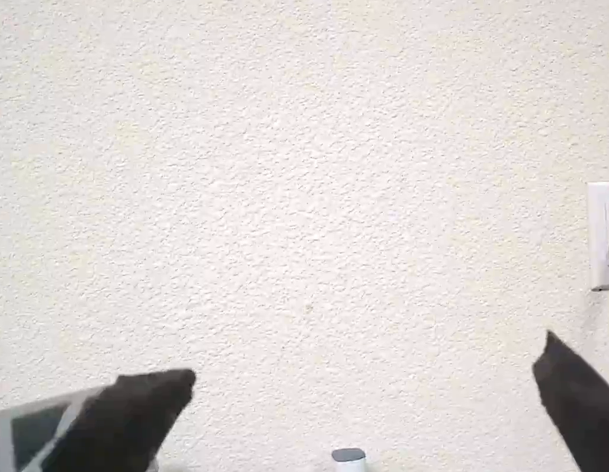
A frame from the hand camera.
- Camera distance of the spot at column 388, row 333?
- 548 millimeters
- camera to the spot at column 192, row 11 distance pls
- 525 millimeters
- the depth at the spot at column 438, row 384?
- 555 millimeters
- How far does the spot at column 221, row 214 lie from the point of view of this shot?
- 530 millimeters
